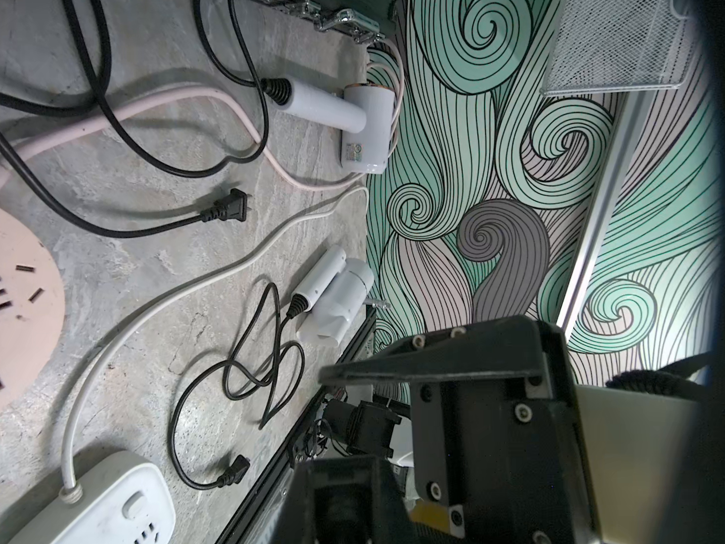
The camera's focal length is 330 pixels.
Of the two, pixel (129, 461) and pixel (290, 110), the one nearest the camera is pixel (129, 461).
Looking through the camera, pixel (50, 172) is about 18.4 cm away.
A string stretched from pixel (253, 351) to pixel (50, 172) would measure 25.4 cm.
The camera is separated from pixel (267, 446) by 44.6 cm.
